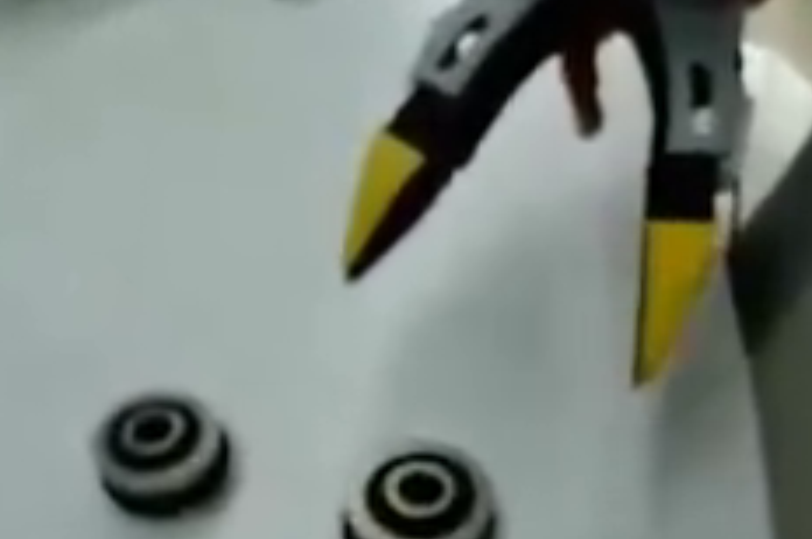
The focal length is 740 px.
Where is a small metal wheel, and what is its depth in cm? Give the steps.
Position in the image: (421, 512)
Endpoints: (344, 518), (495, 518)
Size in the image = 495 - 344 = 151 px
Real size ≈ 4.2 cm
Depth = focal length * real size / size in the image = 740 * 4.2 / 151 = 20.6 cm
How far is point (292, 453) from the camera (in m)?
0.239
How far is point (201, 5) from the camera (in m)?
0.663
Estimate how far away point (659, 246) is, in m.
0.207
